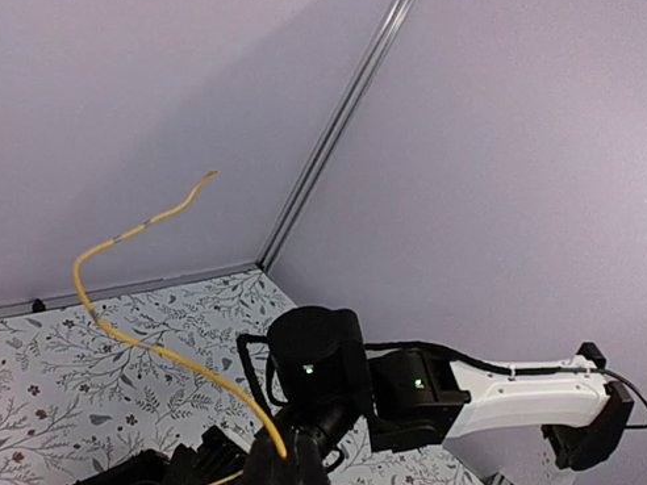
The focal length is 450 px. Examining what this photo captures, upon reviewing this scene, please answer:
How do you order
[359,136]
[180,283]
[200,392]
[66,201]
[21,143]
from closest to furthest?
1. [21,143]
2. [66,201]
3. [200,392]
4. [180,283]
5. [359,136]

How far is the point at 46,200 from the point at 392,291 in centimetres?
67.8

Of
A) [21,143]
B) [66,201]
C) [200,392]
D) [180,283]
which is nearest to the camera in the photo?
[21,143]

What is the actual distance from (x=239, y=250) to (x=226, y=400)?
0.41m

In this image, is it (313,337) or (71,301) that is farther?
(71,301)

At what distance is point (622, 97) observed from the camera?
0.64 m

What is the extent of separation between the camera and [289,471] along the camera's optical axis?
0.267 ft

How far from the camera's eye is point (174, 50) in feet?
1.81

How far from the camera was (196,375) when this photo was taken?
2.240ft

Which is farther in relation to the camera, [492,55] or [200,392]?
[492,55]

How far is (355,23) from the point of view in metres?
0.79

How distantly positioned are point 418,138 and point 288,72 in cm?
29.1

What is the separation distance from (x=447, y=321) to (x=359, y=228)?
0.27 meters

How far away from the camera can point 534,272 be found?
0.77 meters

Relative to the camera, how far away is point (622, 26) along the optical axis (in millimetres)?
617

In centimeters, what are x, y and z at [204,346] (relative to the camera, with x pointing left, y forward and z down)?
(20.4, 74.5, 18.1)

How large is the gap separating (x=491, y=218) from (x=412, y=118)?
0.828 ft

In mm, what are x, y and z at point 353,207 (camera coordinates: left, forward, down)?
(-64, 966, -76)

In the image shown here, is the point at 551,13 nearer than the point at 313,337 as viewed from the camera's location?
No

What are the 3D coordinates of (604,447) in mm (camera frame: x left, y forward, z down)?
(-312, 394, 224)

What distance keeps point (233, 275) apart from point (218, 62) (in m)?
0.49

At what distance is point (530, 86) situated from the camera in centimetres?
73.2

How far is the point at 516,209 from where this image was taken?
776 mm
